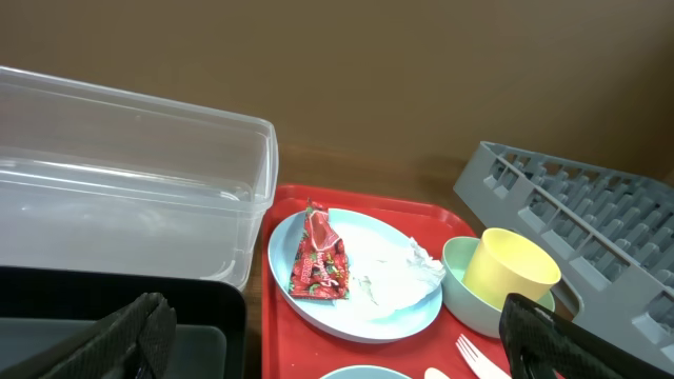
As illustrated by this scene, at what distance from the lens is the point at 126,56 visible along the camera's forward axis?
1.644 ft

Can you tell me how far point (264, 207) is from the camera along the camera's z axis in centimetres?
26.4

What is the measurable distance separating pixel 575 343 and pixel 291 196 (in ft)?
1.35

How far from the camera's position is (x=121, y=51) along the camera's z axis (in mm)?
496

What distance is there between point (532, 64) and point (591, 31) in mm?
116

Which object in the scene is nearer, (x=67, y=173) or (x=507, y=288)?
(x=507, y=288)

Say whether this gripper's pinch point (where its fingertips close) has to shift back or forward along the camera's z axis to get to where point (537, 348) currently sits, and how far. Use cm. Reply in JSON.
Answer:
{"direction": "back", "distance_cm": 1.7}

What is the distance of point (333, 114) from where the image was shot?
607mm

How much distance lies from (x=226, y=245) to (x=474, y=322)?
0.824 ft

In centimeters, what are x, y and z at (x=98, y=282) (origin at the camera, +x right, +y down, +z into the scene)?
(-17.0, 6.5, 24.0)

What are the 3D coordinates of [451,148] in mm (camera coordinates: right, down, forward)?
(229, -85, 690)

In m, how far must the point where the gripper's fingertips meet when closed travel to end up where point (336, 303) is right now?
0.24

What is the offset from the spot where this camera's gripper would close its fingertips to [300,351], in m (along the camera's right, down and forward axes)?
(-0.029, 0.095, 0.177)

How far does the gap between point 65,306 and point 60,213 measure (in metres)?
0.11

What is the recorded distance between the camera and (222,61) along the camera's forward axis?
53.0 cm

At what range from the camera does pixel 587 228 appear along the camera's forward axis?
40.5 centimetres

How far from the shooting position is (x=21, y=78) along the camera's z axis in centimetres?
33.5

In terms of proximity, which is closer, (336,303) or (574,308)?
(336,303)

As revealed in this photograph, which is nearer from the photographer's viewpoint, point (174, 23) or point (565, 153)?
point (174, 23)

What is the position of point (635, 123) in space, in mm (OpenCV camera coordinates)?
(654, -148, 742)

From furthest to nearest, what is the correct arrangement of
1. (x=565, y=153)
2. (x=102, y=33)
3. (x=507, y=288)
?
1. (x=565, y=153)
2. (x=102, y=33)
3. (x=507, y=288)

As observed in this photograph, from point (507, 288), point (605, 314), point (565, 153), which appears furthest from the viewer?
point (565, 153)

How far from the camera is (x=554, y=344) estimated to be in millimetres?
72

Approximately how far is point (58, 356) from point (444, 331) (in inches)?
13.01

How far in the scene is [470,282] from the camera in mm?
337

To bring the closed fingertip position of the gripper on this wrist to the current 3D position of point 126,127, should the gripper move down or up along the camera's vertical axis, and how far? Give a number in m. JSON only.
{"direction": "up", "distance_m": 0.104}

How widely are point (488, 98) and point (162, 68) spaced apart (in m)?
0.57
